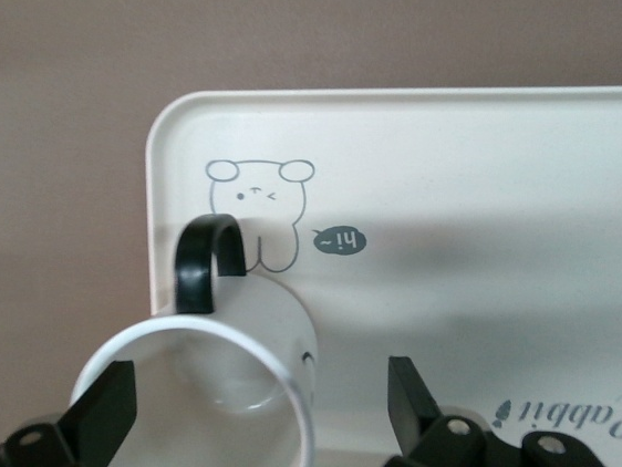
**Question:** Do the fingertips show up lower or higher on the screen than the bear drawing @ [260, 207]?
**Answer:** lower

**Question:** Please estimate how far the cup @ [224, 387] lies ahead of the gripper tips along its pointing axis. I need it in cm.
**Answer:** about 7.6 cm

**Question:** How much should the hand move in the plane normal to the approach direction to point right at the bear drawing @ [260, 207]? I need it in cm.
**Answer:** left 0.7 cm, up 5.5 cm

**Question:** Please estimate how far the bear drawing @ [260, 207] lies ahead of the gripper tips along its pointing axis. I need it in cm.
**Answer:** about 7.9 cm

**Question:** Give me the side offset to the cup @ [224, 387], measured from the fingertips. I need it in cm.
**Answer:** left 2.8 cm

